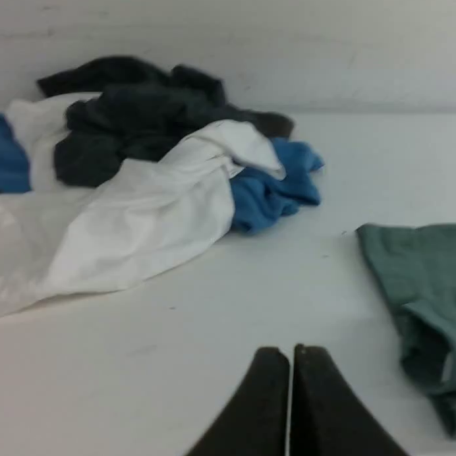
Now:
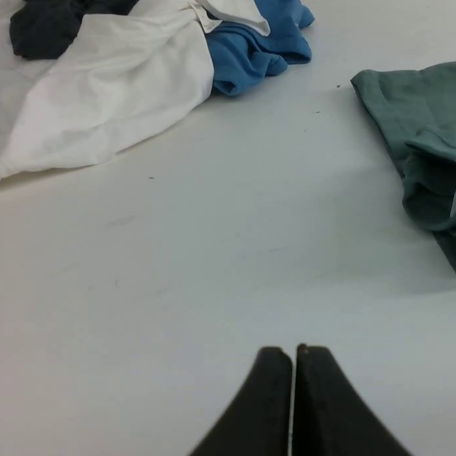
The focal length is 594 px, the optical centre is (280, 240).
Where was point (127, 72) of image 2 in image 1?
[158, 208]
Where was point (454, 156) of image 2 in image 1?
[445, 331]
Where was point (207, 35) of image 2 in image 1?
[230, 179]
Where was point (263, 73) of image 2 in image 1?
[278, 215]
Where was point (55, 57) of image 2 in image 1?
[94, 186]
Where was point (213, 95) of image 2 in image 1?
[232, 231]
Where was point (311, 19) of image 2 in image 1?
[321, 165]
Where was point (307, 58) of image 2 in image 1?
[316, 203]
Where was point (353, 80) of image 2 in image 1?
[358, 230]
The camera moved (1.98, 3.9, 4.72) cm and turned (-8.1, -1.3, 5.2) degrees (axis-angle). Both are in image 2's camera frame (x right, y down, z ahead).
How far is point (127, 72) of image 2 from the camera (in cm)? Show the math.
In image 1: (158, 208)
Lens distortion: small
Corrected for the turn = (158, 208) rotated by (8.1, 1.3, -5.2) degrees = (164, 134)
Disparity in y = 134 − 72 = 62 px
Pixels from centre = 134 − 240 = -106 px
Depth = (focal length × move down − pixels from centre × move ahead) / disparity = (594 × 3.9 − (-106) × 4.72) / 62 = (2316.6 − (-500.32)) / 62 = 2816.92 / 62 = 45.4 cm
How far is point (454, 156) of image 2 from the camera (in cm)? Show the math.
In image 1: (445, 331)
Lens distortion: small
Corrected for the turn = (445, 331) rotated by (8.1, 1.3, -5.2) degrees = (462, 231)
Disparity in y = 231 − 156 = 75 px
Pixels from centre = 231 − 240 = -9 px
Depth = (focal length × move down − pixels from centre × move ahead) / disparity = (594 × 3.9 − (-9) × 4.72) / 75 = (2316.6 − (-42.48)) / 75 = 2359.08 / 75 = 31.5 cm
